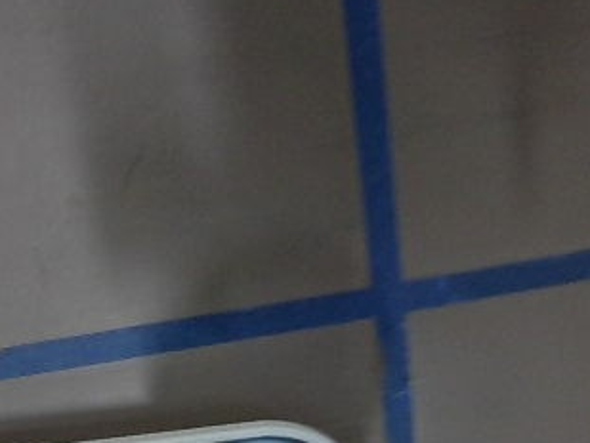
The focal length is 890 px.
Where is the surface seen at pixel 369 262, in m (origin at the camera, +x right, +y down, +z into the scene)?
(0.022, 0.012, 0.260)

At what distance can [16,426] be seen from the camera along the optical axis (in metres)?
0.261

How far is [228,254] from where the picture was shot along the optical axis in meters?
0.255

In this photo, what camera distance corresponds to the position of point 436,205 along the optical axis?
25.8cm

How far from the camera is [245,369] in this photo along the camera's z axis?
26.5 cm

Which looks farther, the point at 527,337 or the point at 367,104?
the point at 527,337

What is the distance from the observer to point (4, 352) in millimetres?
255

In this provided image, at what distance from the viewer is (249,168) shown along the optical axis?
0.250 meters

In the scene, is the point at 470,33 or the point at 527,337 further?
the point at 527,337

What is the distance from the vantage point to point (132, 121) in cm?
24.4

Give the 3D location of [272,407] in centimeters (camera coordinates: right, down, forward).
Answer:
(-0.7, 5.7, 26.8)

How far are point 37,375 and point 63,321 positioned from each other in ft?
0.061

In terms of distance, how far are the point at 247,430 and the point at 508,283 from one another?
0.091 metres

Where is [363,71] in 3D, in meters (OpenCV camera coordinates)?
(0.019, -0.041, 0.247)

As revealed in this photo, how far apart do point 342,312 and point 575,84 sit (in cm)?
9.3

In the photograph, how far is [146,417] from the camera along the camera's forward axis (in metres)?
0.265

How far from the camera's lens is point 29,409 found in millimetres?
260

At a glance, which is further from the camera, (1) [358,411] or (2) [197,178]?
(1) [358,411]

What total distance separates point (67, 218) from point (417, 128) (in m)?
0.100

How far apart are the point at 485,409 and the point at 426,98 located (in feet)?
0.330

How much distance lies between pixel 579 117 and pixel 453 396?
0.093 meters
